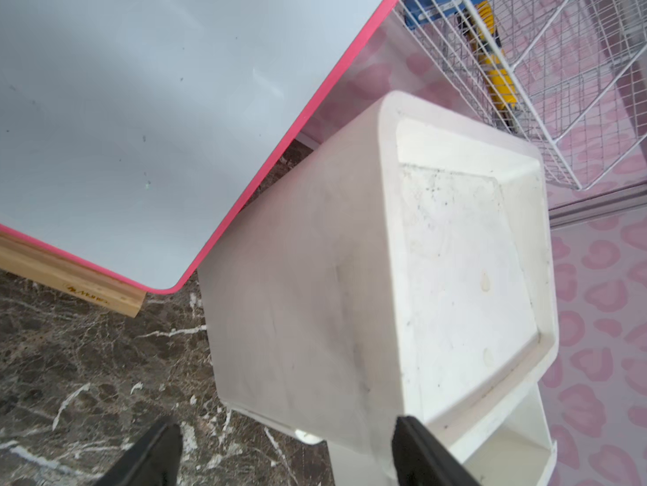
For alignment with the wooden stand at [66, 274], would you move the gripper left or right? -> Left.
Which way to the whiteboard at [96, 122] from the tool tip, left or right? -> Left.
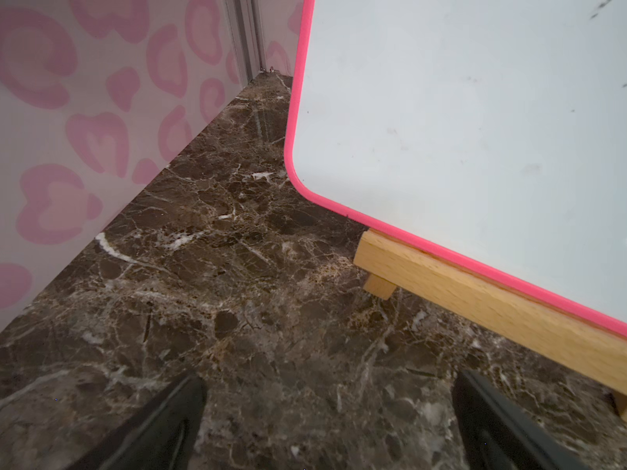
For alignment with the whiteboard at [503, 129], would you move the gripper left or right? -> Right.
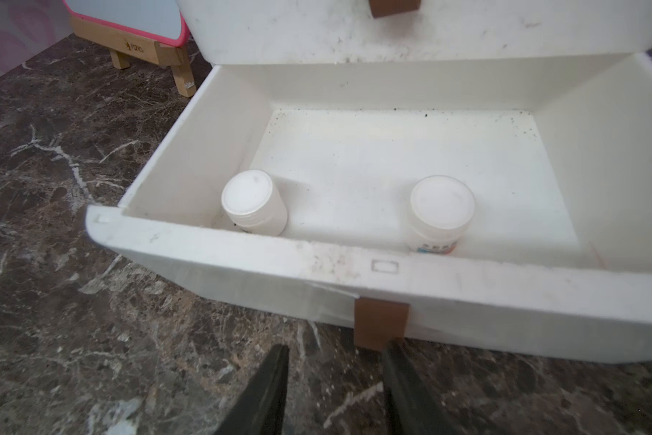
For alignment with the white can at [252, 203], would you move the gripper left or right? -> Left.
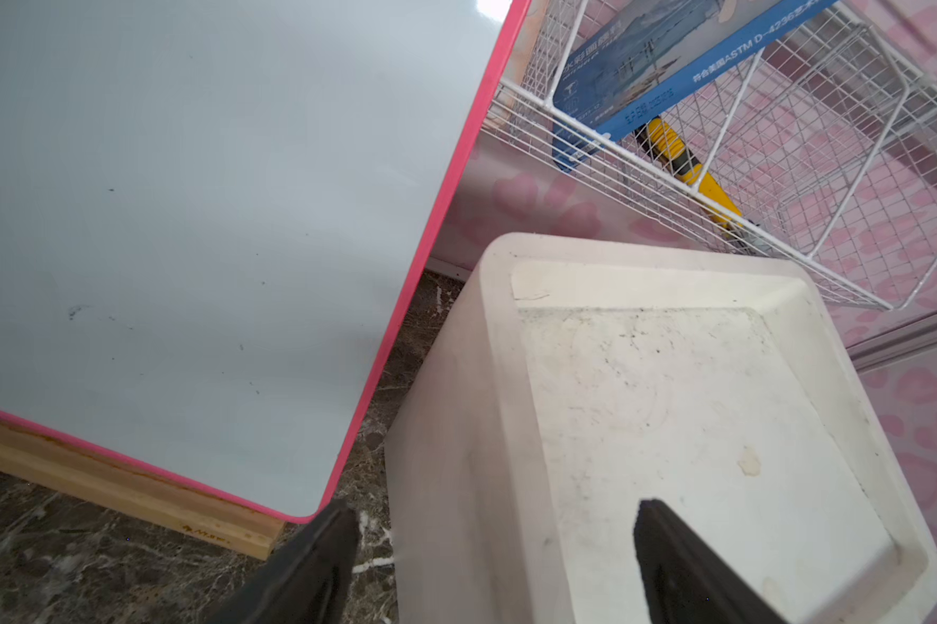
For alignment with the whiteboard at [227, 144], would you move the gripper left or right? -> Left.
